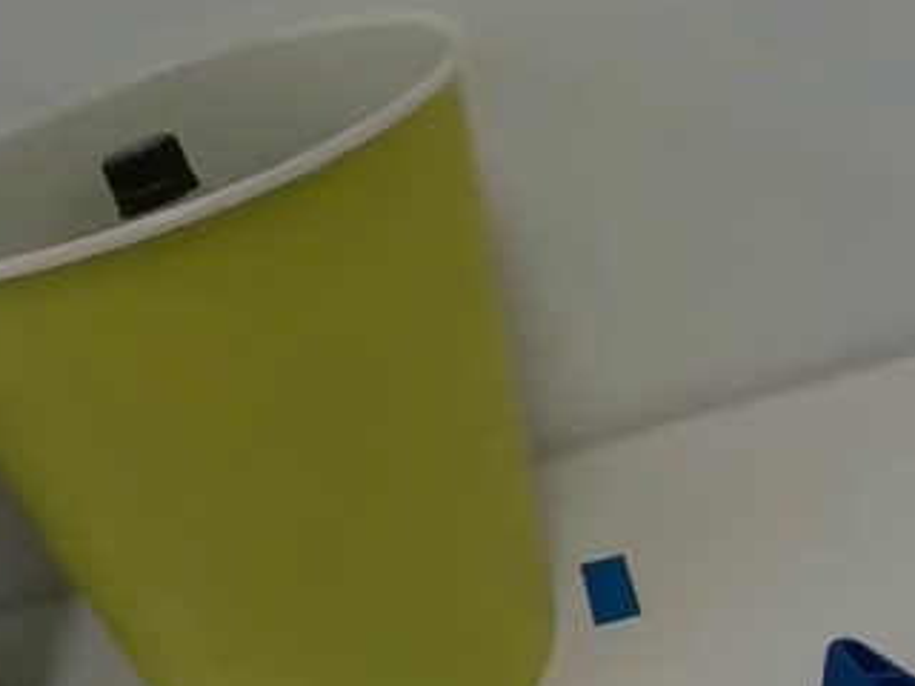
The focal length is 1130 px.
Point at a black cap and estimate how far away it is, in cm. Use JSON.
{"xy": [150, 175], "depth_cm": 41.9}
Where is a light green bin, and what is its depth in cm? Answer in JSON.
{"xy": [270, 473], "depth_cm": 32.1}
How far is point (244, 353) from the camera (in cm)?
29.8
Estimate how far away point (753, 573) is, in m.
0.440
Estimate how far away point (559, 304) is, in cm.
51.1
